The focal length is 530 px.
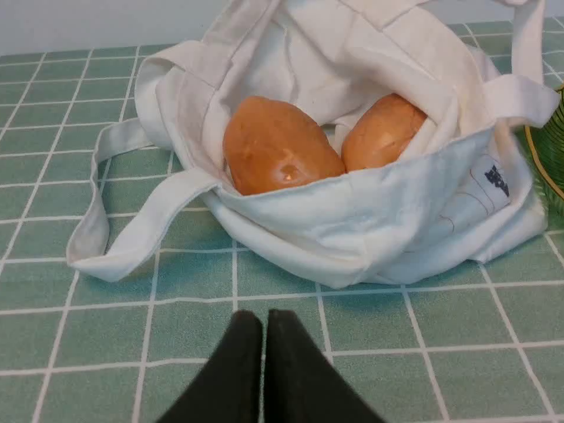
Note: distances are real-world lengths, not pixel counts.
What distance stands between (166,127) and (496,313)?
0.22 metres

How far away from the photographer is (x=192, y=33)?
53.2 cm

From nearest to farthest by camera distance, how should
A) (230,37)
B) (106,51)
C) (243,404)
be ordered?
(243,404), (230,37), (106,51)

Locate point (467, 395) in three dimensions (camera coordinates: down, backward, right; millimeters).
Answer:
(86, -253, 86)

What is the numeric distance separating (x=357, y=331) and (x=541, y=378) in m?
0.09

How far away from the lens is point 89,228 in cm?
32.6

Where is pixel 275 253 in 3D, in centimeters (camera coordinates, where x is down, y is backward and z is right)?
(2.2, -27.6, -0.4)

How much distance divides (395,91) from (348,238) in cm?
11.3

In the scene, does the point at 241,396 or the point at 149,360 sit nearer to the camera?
the point at 241,396

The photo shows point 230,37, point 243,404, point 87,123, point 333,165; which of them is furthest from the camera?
point 87,123

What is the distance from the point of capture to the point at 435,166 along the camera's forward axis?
26.5cm

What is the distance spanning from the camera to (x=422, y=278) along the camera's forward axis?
0.30 metres

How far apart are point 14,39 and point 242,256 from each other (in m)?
0.36

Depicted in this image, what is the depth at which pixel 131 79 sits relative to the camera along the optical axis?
48.3 cm

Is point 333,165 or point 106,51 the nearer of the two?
point 333,165

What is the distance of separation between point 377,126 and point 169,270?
148 millimetres

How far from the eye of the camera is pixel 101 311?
28.5 cm

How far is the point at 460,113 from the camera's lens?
0.30 meters

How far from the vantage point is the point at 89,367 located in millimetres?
260

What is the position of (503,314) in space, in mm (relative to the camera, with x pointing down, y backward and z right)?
(54, -287, 116)

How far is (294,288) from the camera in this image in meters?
0.30

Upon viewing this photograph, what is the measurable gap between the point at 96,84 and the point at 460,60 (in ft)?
1.03

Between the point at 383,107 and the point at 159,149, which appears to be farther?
the point at 159,149
